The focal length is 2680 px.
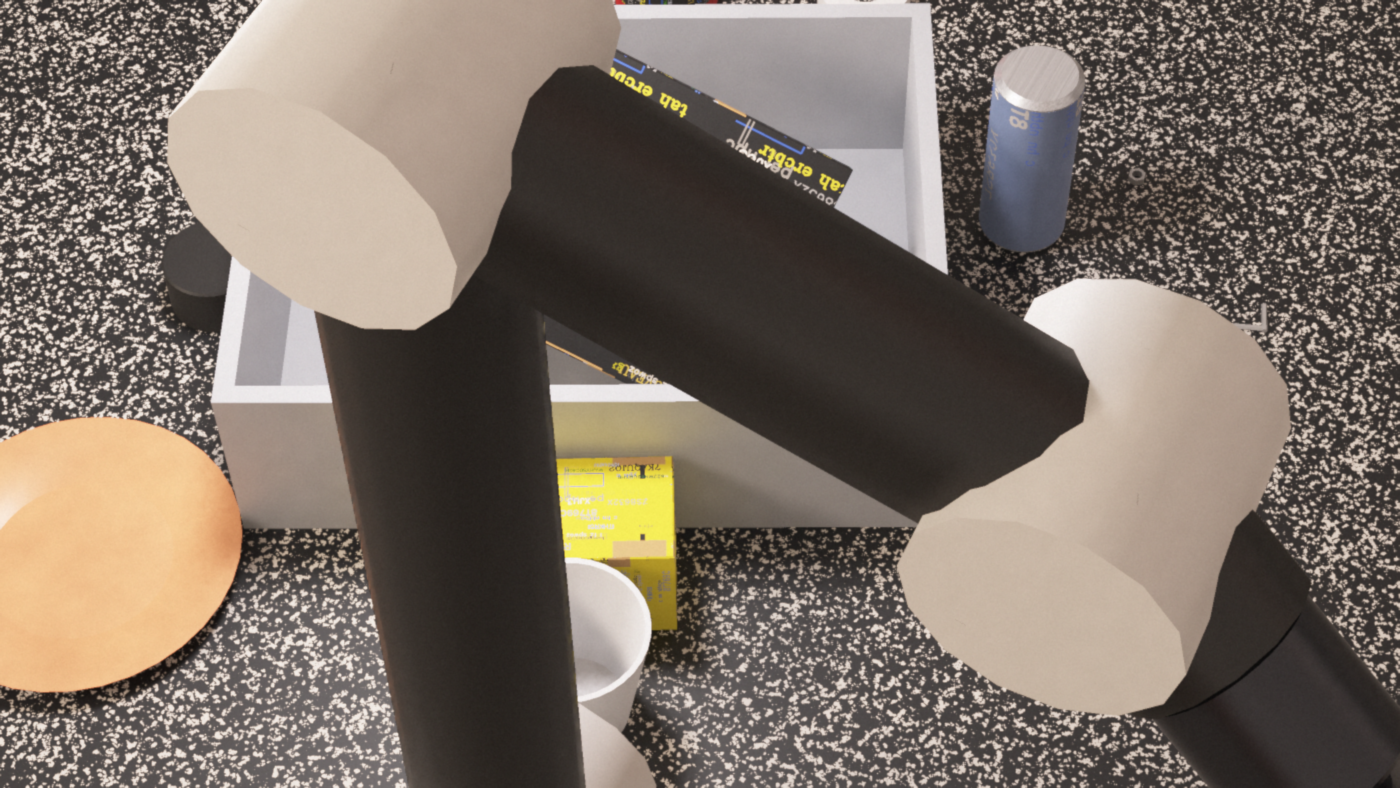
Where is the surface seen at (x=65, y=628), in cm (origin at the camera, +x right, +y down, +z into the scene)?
(-35.3, 13.1, 149.0)

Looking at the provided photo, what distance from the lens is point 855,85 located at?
1655mm

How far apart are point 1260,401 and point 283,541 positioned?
0.742 metres

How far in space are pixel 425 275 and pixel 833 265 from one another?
0.136 m

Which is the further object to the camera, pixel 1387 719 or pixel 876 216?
pixel 876 216

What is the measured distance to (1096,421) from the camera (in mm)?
901

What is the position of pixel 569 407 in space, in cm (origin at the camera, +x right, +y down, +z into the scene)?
(-7.0, 0.7, 144.0)

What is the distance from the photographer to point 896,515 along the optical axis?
4.986 ft

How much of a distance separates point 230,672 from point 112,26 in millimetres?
518

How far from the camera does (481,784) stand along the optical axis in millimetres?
1156

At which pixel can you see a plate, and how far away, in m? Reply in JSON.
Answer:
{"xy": [107, 550], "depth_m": 1.521}

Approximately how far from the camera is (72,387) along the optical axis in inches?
62.89

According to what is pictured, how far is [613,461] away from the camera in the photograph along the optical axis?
1469 mm

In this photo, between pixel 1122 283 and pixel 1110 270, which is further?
pixel 1110 270

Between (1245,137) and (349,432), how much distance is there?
2.920 ft

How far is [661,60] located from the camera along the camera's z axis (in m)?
1.639

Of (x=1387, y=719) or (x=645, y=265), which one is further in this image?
(x=1387, y=719)

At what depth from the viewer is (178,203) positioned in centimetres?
168.5
